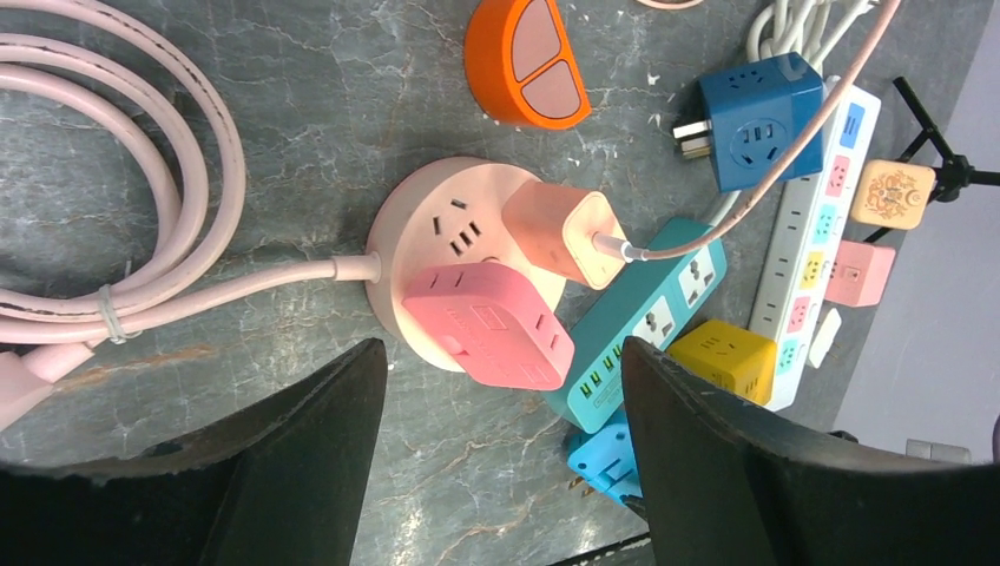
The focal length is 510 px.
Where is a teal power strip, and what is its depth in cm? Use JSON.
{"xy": [647, 305], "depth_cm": 31.8}
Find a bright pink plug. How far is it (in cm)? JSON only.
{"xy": [473, 303], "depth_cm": 18.8}
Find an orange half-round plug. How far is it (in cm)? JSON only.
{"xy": [526, 83], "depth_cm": 21.8}
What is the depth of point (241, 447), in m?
0.07
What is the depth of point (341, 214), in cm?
21.8
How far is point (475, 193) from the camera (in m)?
0.22
